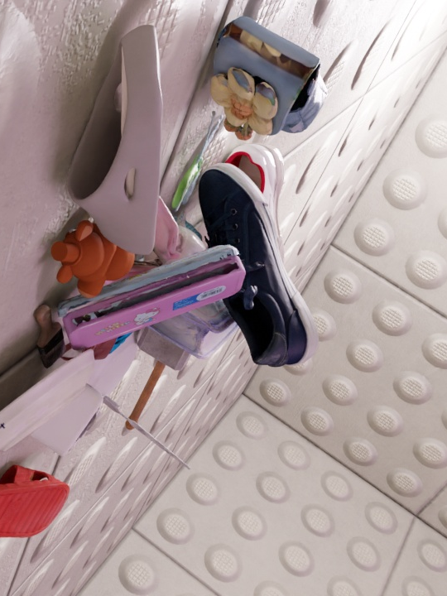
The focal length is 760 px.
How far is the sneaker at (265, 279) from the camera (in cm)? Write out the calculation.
Edge pixels: (215, 165), (290, 365)
Actual span across the line of sight: about 27.6 cm
Span in the image = sqrt((290 - 215)^2 + (365 - 165)^2) = 214 px
Depth = focal length * actual span / span in the image = 760 * 27.6 / 214 = 98.0 cm
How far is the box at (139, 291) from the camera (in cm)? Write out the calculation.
Edge pixels: (63, 330), (243, 265)
Actual span across the line of sight: about 21.7 cm
Span in the image = sqrt((243 - 63)^2 + (330 - 265)^2) = 191 px
Depth = focal length * actual span / span in the image = 760 * 21.7 / 191 = 86.3 cm
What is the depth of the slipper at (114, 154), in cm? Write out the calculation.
Edge pixels: (147, 24), (128, 251)
Actual span across the line of sight: about 19.8 cm
Span in the image = sqrt((147 - 128)^2 + (251 - 24)^2) = 228 px
Depth = focal length * actual span / span in the image = 760 * 19.8 / 228 = 66.0 cm
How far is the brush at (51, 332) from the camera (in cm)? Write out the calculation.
Edge pixels: (42, 304), (54, 364)
Actual span across the line of sight: about 7.1 cm
Span in the image = sqrt((54 - 42)^2 + (364 - 304)^2) = 61 px
Depth = focal length * actual span / span in the image = 760 * 7.1 / 61 = 88.5 cm
